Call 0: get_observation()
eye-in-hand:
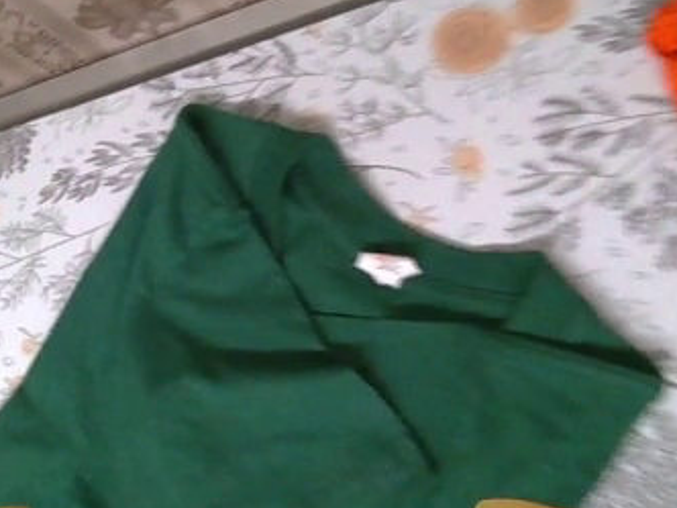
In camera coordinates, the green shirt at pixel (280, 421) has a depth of 423 mm.
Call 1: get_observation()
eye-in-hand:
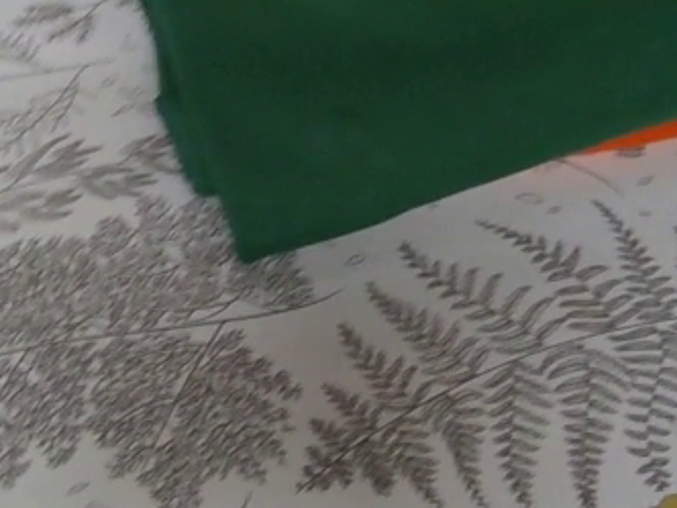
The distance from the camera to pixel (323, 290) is 262 mm.
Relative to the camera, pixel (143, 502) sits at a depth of 220 mm.
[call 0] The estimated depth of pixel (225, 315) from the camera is 444 mm.
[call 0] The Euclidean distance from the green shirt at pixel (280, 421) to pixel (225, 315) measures 67 mm.
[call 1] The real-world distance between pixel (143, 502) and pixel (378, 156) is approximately 126 mm.
